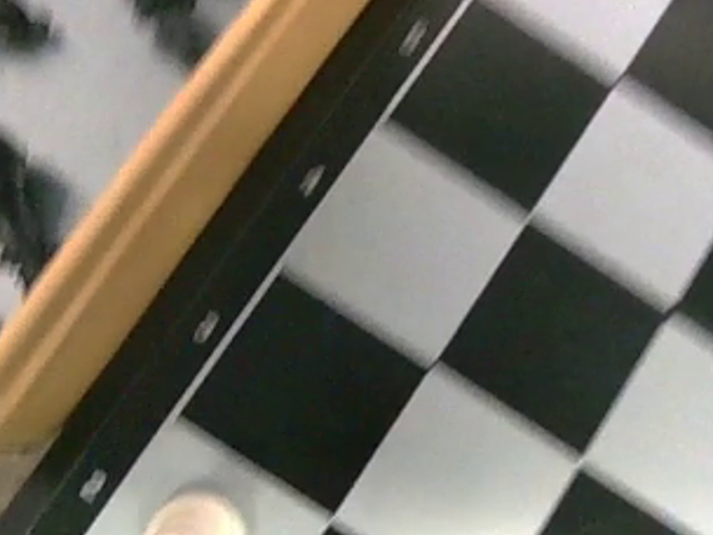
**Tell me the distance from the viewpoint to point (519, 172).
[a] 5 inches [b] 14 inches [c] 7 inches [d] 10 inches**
[c] 7 inches

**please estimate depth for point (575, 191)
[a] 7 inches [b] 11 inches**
[a] 7 inches

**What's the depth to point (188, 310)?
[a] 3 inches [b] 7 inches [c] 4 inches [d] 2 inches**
[b] 7 inches

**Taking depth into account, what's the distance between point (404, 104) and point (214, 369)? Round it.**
2 inches

